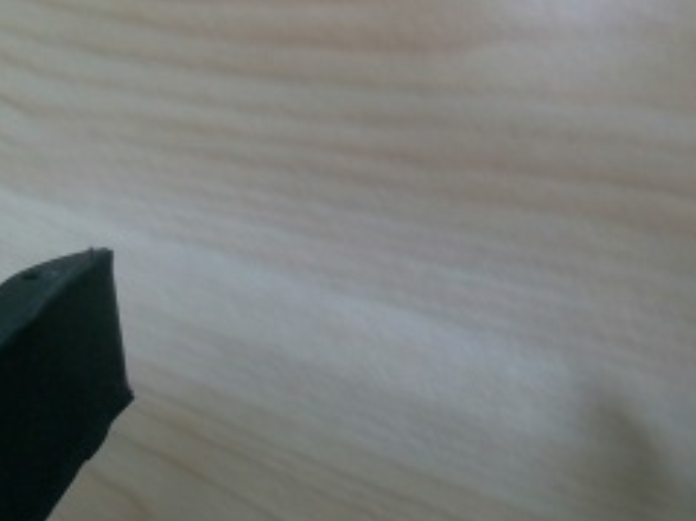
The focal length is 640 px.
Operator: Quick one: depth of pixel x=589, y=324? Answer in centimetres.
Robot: About 12.0 centimetres
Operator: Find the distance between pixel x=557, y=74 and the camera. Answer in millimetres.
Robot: About 145 millimetres
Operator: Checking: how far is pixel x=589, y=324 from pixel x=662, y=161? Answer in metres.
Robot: About 0.044 metres
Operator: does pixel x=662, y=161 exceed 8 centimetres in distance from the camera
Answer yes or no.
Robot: Yes
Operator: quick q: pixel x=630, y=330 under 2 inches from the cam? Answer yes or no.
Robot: No
